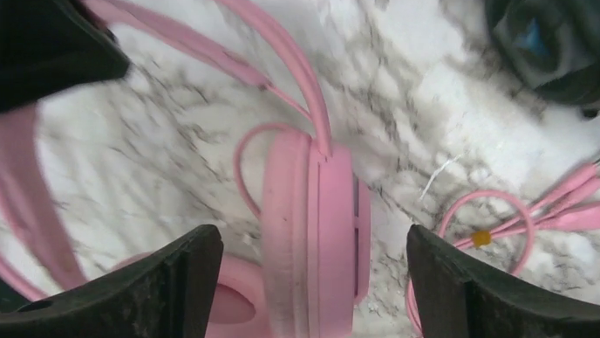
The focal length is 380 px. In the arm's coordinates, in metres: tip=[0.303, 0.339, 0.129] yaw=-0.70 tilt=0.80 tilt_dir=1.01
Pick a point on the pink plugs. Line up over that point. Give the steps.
Pink plugs: pixel (595, 178)
Where the gripper would land: (313, 231)
Offset right in the picture ≈ 0.157 m
Offset up in the picture ≈ 0.014 m
Picture right, in the arm's axes = (cos(yaw), sin(yaw)) = (cos(-0.70), sin(-0.70)) = (0.765, -0.644)
Picture up, in the arm's axes = (-sin(yaw), cos(yaw)) = (0.644, 0.765)
Move = offset right × picture right + offset up × picture up = 0.157 × (0.765, -0.644) + 0.014 × (0.644, 0.765) = (0.129, -0.090) m
Target = tip + move = (0.303, 0.339) + (0.129, -0.090) = (0.432, 0.249) m
Length of the move = √(0.129² + (-0.090)²) = 0.157 m
Lined up to begin with (within 0.02 m)? 0.157 ≥ 0.02, so no
